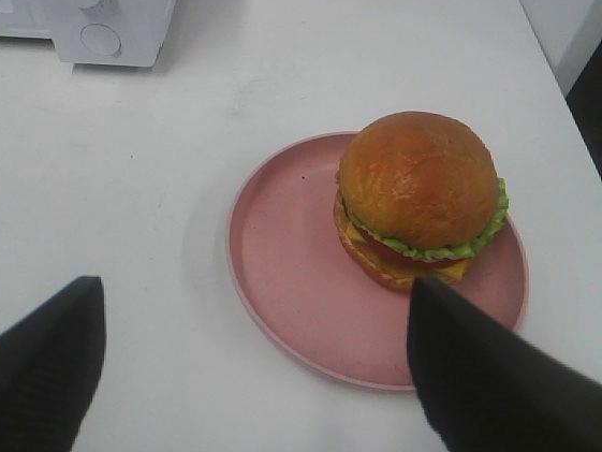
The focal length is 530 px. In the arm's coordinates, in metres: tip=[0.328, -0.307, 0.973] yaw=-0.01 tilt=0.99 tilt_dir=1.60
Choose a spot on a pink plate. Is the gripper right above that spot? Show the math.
Pink plate: pixel (285, 260)
Spot straight below the gripper: below the image
Offset right in the image ≈ 0.014 m
Offset up in the image ≈ 0.134 m
Image right, in the arm's axes = (cos(yaw), sin(yaw)) = (cos(-0.01), sin(-0.01)) = (1.000, -0.010)
Image up, in the arm's axes = (-sin(yaw), cos(yaw)) = (0.010, 1.000)
Move = offset right × image right + offset up × image up = 0.014 × (1.000, -0.010) + 0.134 × (0.010, 1.000) = (0.015, 0.134) m
Goal = tip + move = (0.328, -0.307) + (0.015, 0.134) = (0.343, -0.173) m
Length of the move = √(0.015² + 0.134²) = 0.135 m
Lined up (within 0.02 m)? 0.135 ≥ 0.02, so no
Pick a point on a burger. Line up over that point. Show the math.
Burger: pixel (419, 200)
Spot straight below the gripper: below the image
Offset right in the image ≈ 0.090 m
Offset up in the image ≈ 0.126 m
Image right, in the arm's axes = (cos(yaw), sin(yaw)) = (cos(-0.01), sin(-0.01)) = (1.000, -0.010)
Image up, in the arm's axes = (-sin(yaw), cos(yaw)) = (0.010, 1.000)
Move = offset right × image right + offset up × image up = 0.090 × (1.000, -0.010) + 0.126 × (0.010, 1.000) = (0.091, 0.125) m
Goal = tip + move = (0.328, -0.307) + (0.091, 0.125) = (0.419, -0.182) m
Length of the move = √(0.091² + 0.125²) = 0.155 m
Already lined up (within 0.02 m)? 0.155 ≥ 0.02, so no
